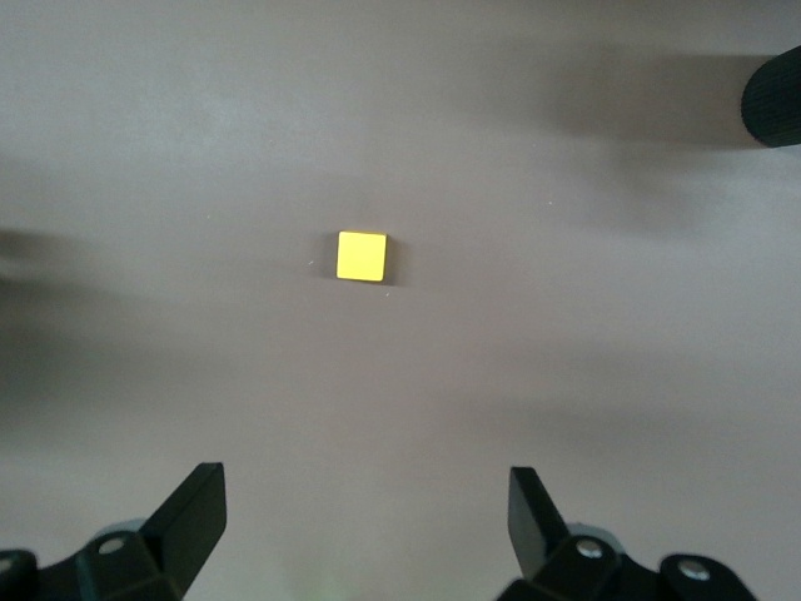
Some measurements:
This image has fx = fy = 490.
The separation between the fingertips and the block @ 361,257 measures 14.7 in.
